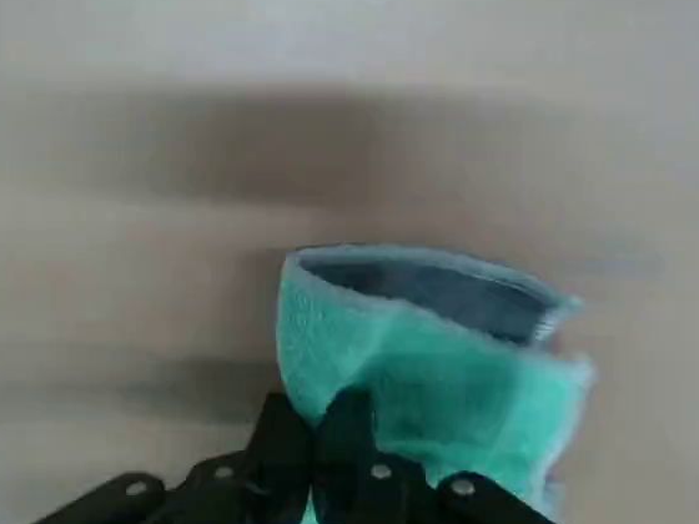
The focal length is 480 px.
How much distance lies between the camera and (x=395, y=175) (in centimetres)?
15.2

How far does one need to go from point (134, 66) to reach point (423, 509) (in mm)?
133

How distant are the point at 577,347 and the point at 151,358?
15.8 centimetres

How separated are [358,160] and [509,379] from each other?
0.263 feet

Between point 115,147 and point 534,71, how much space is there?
0.13 m

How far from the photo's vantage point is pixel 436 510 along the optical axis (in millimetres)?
95

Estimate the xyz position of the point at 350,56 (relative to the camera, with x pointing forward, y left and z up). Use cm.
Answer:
(13.7, 0.0, 5.8)

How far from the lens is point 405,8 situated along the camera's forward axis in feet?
0.43

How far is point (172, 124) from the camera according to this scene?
0.461 feet

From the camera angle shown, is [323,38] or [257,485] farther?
[323,38]

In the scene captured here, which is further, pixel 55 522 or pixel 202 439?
pixel 202 439

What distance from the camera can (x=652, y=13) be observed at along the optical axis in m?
0.14

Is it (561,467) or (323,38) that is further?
(561,467)

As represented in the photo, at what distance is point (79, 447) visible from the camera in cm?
18.7

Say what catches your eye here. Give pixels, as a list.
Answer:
- teal fabric (439,347)

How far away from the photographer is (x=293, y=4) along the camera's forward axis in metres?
0.13

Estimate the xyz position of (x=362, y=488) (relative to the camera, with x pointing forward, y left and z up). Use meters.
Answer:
(0.094, -0.003, -0.044)

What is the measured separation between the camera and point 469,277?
0.509 feet
